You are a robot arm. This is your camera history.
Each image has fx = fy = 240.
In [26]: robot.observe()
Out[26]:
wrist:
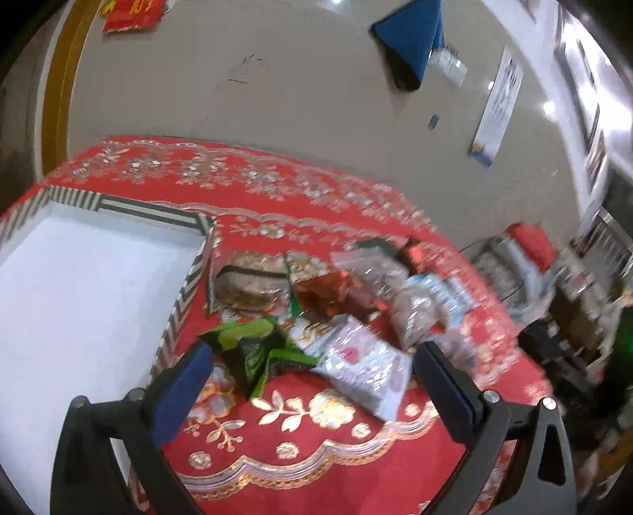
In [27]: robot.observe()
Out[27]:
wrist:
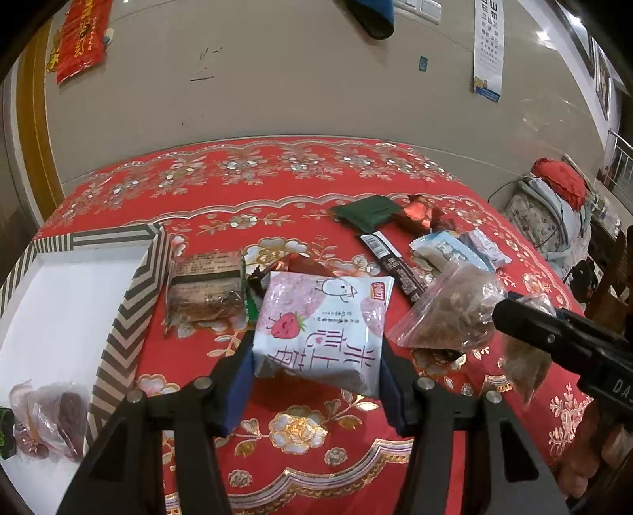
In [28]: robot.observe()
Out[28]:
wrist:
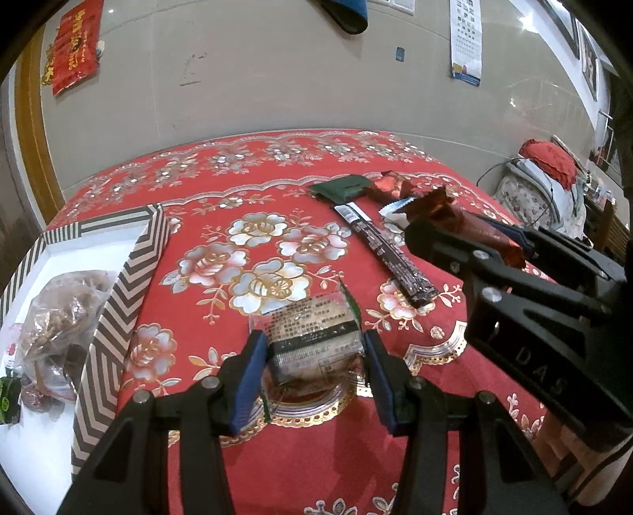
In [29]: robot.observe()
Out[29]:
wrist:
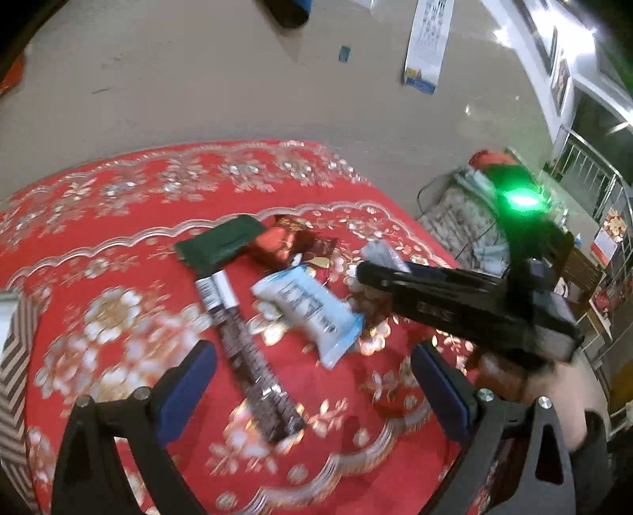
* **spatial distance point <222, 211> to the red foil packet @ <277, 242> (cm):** 10.5
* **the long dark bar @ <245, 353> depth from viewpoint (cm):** 15.2
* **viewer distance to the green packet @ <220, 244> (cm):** 21.5
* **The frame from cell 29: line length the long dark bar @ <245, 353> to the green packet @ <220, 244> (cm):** 11.1
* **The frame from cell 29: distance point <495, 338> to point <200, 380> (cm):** 14.3
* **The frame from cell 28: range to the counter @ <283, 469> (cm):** 9.3
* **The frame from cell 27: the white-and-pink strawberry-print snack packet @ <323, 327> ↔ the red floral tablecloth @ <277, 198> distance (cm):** 21.0
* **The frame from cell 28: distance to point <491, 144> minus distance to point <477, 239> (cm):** 65.4
